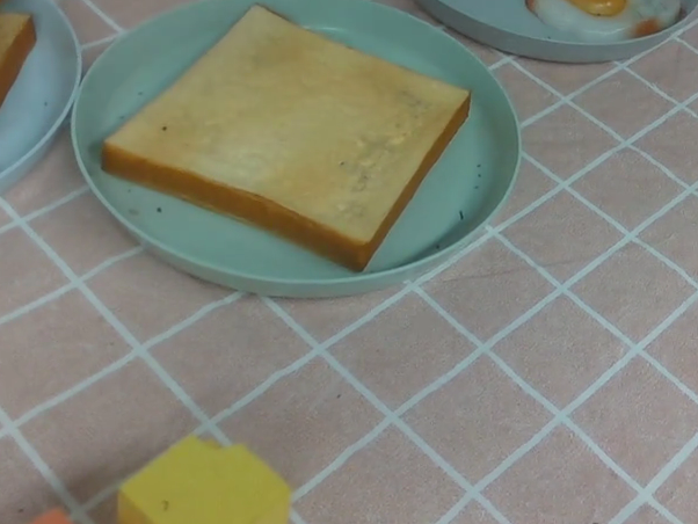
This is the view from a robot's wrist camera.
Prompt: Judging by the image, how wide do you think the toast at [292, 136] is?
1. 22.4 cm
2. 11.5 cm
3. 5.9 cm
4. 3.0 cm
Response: 2

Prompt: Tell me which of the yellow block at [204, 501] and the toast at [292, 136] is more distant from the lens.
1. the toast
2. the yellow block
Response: 1

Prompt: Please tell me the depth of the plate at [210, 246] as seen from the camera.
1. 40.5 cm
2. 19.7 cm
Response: 1

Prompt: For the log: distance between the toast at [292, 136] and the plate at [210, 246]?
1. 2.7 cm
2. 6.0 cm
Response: 2

